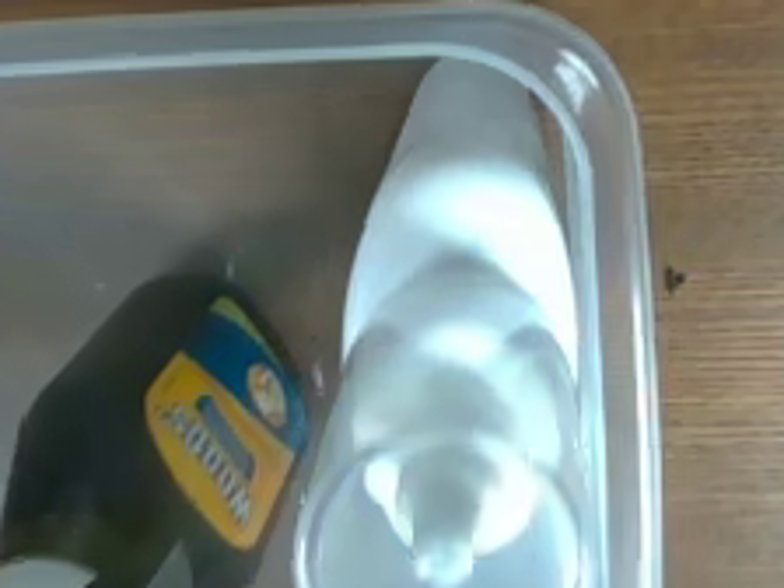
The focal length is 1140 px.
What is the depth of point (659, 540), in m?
0.270
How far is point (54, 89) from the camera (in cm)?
25.2
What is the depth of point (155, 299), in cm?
24.7
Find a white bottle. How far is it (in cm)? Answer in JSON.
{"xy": [439, 537], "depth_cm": 12.4}
